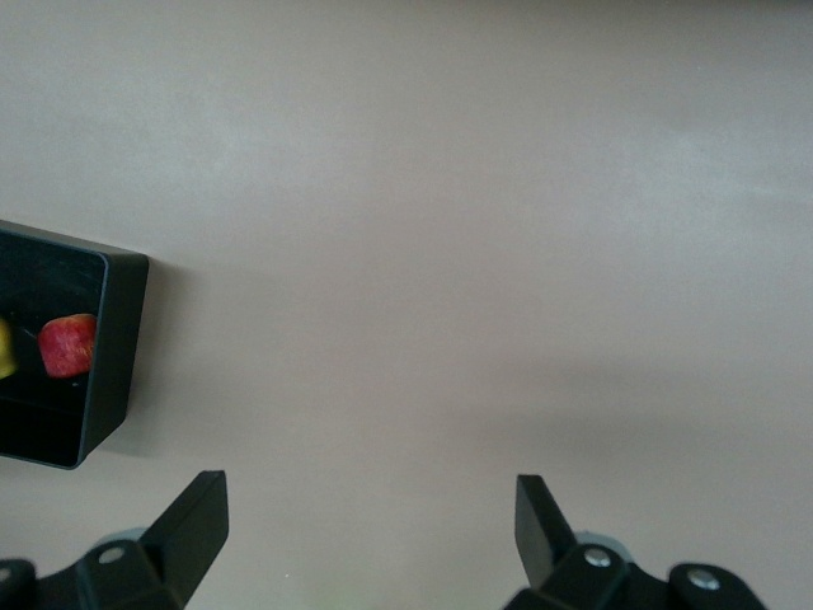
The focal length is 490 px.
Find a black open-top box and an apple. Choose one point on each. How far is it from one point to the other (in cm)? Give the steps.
Black open-top box: at (55, 276), depth ~ 58.6 cm
Apple: at (66, 339), depth ~ 53.4 cm
Offset across the image ~ 8.9 cm
Depth offset = 58.6 - 53.4 = 5.2 cm
Total distance = sqrt(offset across the image**2 + depth offset**2) = sqrt(8.9**2 + 5.2**2) = 10.3 cm
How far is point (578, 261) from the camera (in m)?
0.59
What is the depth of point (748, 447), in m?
0.64
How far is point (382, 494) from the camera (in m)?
0.64
